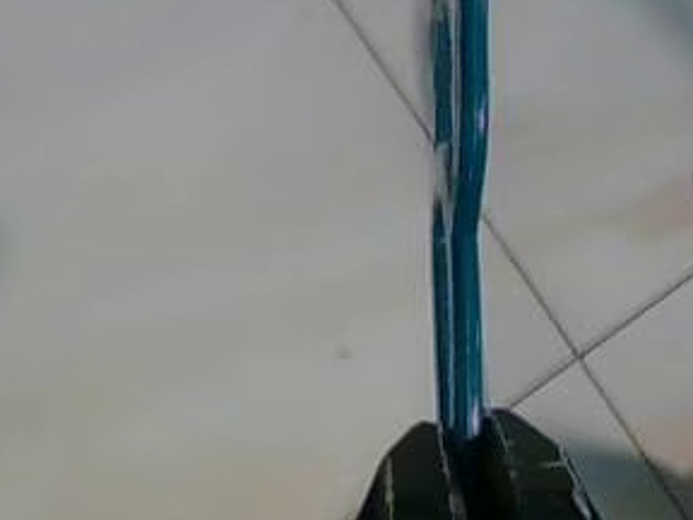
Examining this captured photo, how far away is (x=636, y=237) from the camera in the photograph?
2.720ft

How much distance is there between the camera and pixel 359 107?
80.6 centimetres

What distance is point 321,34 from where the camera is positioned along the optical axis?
0.820m

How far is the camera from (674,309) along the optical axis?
81.7cm

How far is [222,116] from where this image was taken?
78.0 centimetres

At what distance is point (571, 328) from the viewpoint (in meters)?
0.786

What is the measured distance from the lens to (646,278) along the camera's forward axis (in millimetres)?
820

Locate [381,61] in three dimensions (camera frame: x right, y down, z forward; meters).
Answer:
(0.030, -0.163, 0.824)

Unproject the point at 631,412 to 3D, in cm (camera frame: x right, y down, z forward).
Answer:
(22.8, 12.2, 77.5)

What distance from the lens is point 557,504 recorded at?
83mm

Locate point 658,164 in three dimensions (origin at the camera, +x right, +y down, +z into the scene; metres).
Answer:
(0.273, -0.083, 0.858)

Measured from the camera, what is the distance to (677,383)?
2.607 ft
